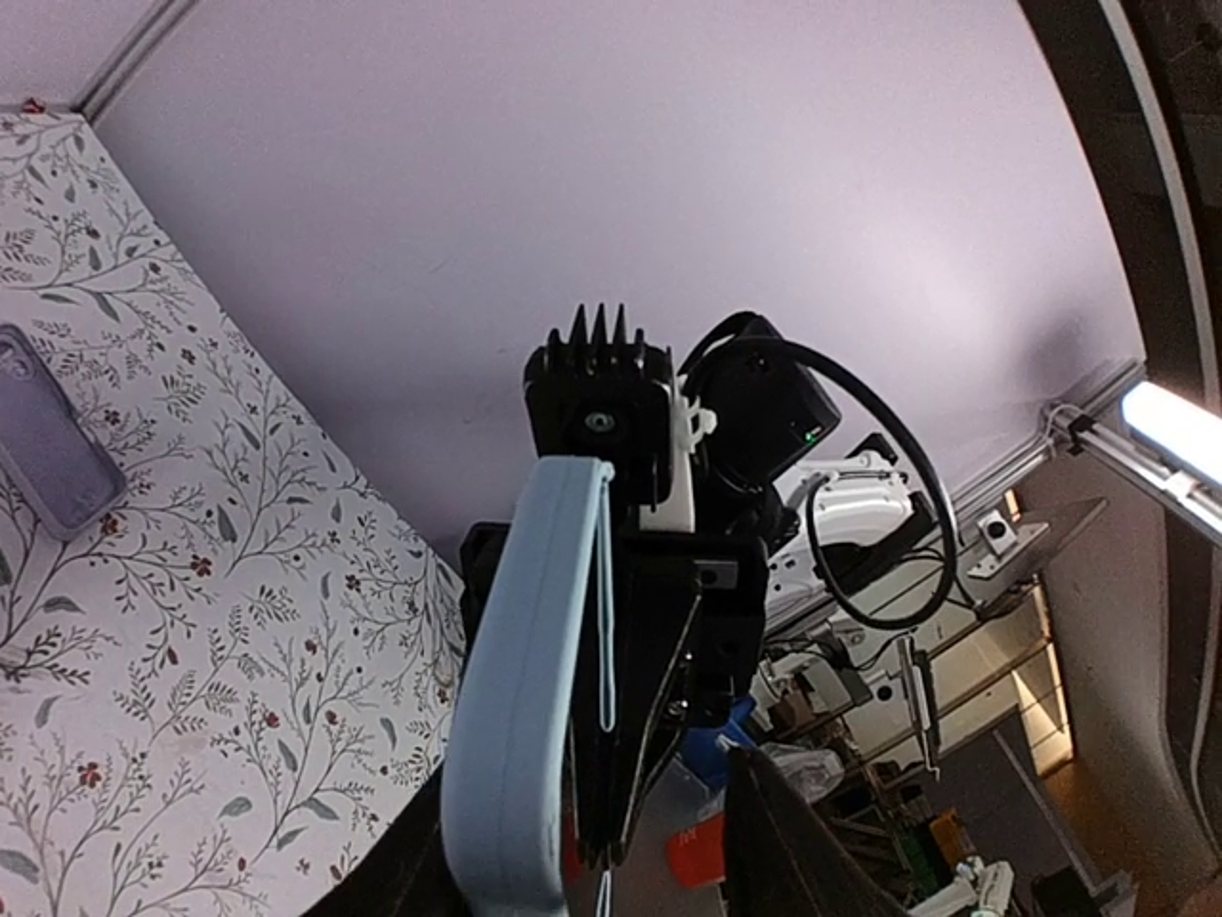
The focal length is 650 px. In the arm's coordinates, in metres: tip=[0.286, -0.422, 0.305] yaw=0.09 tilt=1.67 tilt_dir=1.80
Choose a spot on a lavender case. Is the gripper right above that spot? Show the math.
Lavender case: pixel (62, 469)
Going straight down, the gripper lands: below the picture
Gap right in the picture ≈ -0.182 m
Gap up in the picture ≈ 0.213 m
Picture right, in the arm's axes = (cos(yaw), sin(yaw)) = (cos(0.09), sin(0.09)) = (0.996, 0.090)
Picture up, in the arm's axes = (-sin(yaw), cos(yaw)) = (-0.090, 0.996)
Move = gap right · picture right + gap up · picture up = -0.182 · (0.996, 0.090) + 0.213 · (-0.090, 0.996) = (-0.200, 0.196) m
Goal = tip + move = (0.286, -0.422) + (-0.200, 0.196) = (0.086, -0.226) m
Distance to move = √((-0.200)² + 0.196²) = 0.280 m
Lined up (within 0.02 m)? 0.280 ≥ 0.02, so no
